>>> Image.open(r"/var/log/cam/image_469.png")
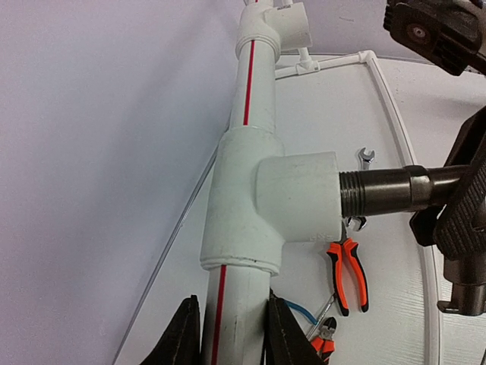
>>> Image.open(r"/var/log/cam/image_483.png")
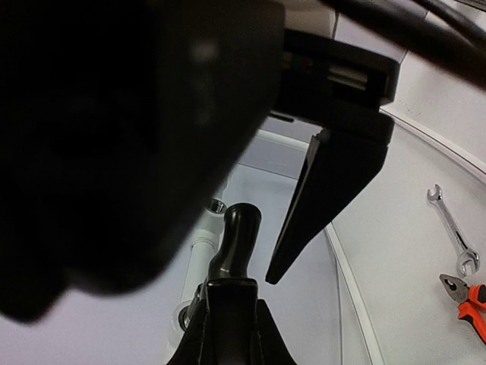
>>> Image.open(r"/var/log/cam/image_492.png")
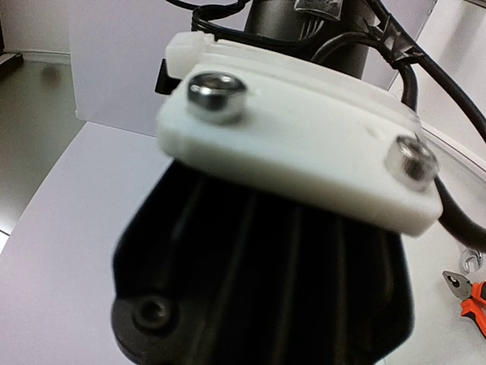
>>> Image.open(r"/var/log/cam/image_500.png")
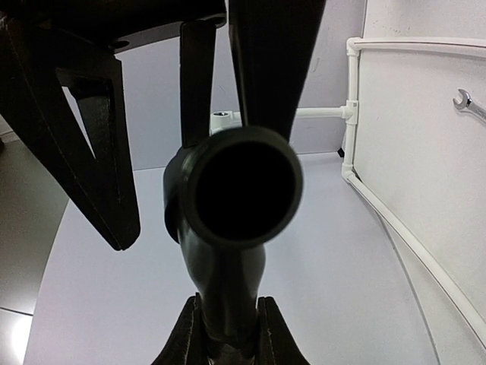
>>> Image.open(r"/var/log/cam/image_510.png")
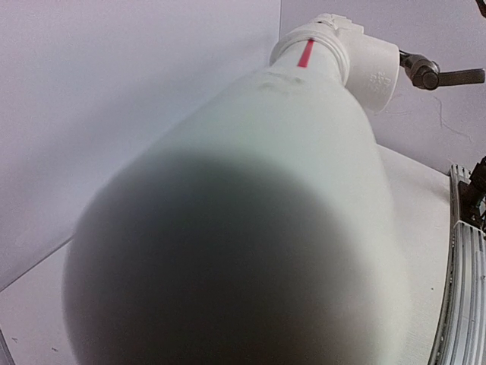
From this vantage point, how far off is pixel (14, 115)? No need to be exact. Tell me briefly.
Maybe 12 inches.
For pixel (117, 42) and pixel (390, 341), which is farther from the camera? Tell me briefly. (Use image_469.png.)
My answer is pixel (117, 42).
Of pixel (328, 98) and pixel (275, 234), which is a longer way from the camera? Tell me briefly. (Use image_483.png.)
Pixel (275, 234) lies farther out.
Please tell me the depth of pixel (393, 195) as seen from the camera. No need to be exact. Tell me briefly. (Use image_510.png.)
24 inches, roughly.
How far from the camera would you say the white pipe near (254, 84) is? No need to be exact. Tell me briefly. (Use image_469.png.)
About 6 inches.
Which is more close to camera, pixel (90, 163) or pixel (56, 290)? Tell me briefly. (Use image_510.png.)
Pixel (56, 290), it seems.
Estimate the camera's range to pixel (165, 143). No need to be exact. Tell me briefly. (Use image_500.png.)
Roughly 31 inches.
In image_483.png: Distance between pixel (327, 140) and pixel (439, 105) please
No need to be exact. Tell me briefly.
Around 20 inches.
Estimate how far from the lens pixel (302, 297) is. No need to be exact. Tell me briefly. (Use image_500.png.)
Roughly 19 inches.
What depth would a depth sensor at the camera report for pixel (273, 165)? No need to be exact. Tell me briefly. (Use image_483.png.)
Approximately 36 inches.
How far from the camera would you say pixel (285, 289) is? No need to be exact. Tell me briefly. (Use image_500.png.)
That's 20 inches.
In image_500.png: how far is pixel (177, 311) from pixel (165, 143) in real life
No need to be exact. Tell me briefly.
19 inches
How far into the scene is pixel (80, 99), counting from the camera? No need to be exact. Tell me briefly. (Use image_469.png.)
Approximately 15 inches.
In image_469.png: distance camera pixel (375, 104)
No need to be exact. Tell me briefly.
Around 22 inches.
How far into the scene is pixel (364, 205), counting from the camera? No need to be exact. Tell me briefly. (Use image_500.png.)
26 inches from the camera.
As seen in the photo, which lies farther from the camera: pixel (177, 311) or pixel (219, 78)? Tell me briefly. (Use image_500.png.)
Pixel (219, 78) is the farther one.
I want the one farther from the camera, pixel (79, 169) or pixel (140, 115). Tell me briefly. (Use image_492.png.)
It's pixel (140, 115).
